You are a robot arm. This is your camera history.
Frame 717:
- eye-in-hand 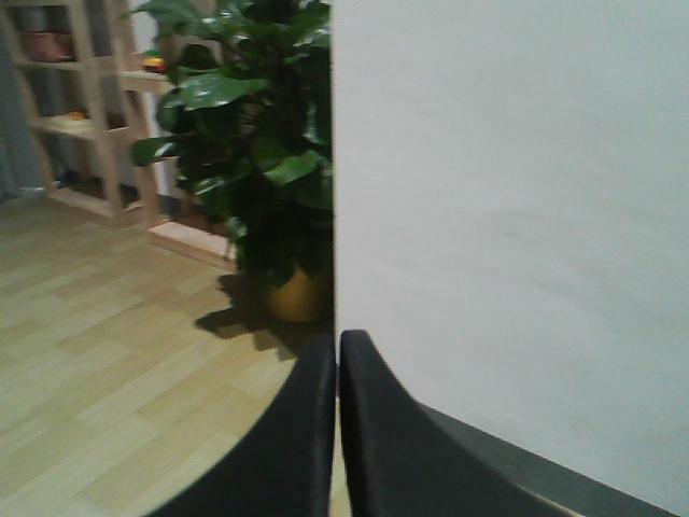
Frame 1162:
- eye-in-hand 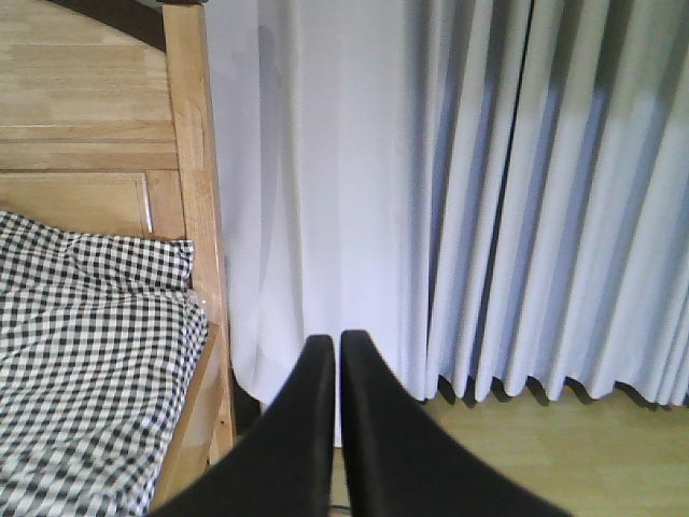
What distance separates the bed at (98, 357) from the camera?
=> 0.82 m
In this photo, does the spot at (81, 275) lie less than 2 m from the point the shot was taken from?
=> Yep
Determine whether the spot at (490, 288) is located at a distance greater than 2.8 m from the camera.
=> Nope
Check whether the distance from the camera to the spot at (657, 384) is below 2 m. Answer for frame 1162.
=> Yep
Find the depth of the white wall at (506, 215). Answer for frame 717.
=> 1.08 m
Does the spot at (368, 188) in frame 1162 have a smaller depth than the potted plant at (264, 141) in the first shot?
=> Yep
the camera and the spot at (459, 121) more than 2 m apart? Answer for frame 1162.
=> Nope
